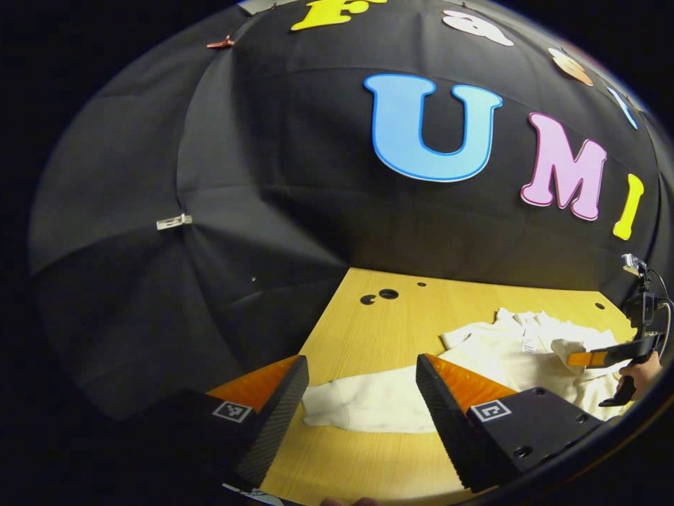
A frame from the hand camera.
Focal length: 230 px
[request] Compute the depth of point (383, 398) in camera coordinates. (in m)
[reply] 0.273
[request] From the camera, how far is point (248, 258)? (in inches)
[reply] 24.2
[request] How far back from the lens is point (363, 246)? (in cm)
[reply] 65.1
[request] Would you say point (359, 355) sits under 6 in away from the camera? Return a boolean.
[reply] False
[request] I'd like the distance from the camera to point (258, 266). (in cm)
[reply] 63.5
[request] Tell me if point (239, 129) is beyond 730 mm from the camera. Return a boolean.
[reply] False
